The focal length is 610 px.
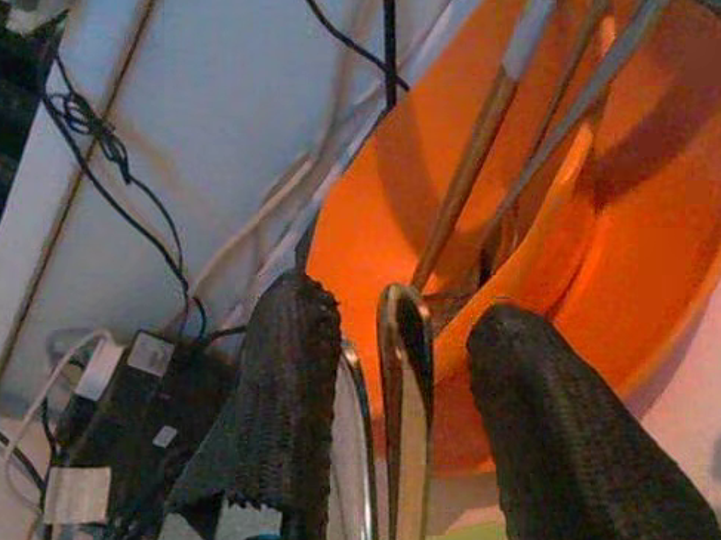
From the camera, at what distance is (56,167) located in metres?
0.42

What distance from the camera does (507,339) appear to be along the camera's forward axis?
0.294 ft

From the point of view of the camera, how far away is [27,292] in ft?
1.66

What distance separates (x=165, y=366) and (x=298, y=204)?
0.17m

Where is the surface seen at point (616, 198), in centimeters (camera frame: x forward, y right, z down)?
(20.7, 8.8, -2.4)

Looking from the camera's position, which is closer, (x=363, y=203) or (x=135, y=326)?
(x=363, y=203)

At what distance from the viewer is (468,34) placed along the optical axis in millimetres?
264

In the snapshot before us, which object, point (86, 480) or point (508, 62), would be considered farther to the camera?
point (86, 480)

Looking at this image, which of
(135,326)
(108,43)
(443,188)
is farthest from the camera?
(135,326)

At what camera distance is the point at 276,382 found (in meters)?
0.07

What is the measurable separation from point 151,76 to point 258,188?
0.342ft

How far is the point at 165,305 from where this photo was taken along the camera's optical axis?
516mm

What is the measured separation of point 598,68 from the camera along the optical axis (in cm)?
13.3

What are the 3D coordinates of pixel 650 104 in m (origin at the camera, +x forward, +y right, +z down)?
(0.211, 0.102, -0.058)

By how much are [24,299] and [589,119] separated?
50.8cm

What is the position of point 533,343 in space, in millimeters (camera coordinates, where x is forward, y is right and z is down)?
(85, 25, 11)

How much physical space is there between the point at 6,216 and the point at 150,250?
107 mm

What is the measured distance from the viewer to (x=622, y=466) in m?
0.06

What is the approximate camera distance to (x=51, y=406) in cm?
54.1

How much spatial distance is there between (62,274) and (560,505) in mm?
514

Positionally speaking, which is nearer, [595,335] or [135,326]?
[595,335]

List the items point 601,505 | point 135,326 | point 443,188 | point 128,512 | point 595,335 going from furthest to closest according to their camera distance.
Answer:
point 135,326
point 128,512
point 443,188
point 595,335
point 601,505

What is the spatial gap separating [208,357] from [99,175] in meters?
0.17
